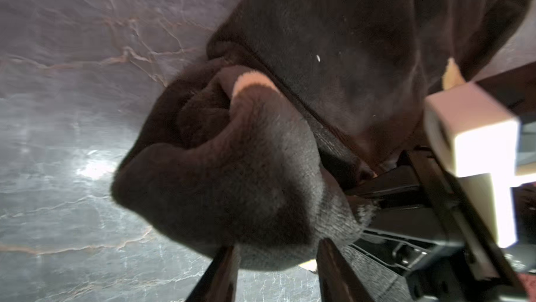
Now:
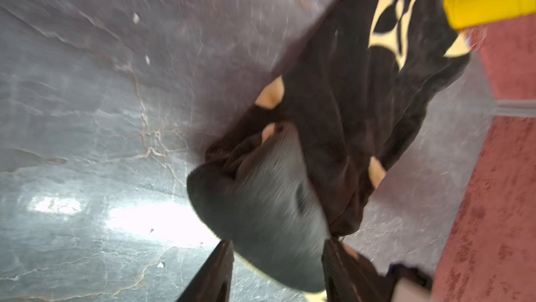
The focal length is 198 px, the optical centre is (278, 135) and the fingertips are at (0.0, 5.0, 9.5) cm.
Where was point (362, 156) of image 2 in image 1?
[437, 55]
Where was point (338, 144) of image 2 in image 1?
[402, 31]
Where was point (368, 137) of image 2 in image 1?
[448, 25]
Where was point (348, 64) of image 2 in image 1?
out of view
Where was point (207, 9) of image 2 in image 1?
out of view
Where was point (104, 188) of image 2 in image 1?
[71, 107]
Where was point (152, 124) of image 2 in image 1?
[122, 7]
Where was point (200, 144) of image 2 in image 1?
[201, 45]
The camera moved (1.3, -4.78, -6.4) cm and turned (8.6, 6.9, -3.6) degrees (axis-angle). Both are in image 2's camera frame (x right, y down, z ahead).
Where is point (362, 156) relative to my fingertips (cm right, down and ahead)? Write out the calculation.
In image 1: (437, 55)
Lens distortion: small, but non-square pixels can throw off triangulation
Estimated depth ~ 31.1 cm
Right of the camera ~ 13.3 cm
Down from the camera ~ 3.0 cm
From the fingertips = (right, down, depth) - fingertips = (13.3, 3.0, 31.1) - (0.0, 5.0, 9.5) = (13.3, -2.0, 21.6) cm
Would closing now pinch that exact spot? no
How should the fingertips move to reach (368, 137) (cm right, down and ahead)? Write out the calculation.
In image 1: (448, 25)
Lens distortion: small, but non-square pixels can throw off triangulation
Estimated depth ~ 30.5 cm
Right of the camera = (x - centre x) * depth / focal length = (368 - 278) * 30.5 / 198 = 13.9 cm
Down from the camera = (y - centre y) * depth / focal length = (137 - 135) * 30.5 / 198 = 0.3 cm
From the fingertips = (right, down, depth) - fingertips = (13.9, 0.3, 30.5) - (0.0, 5.0, 9.5) = (13.9, -4.7, 21.0) cm
Would closing now pinch that exact spot? no
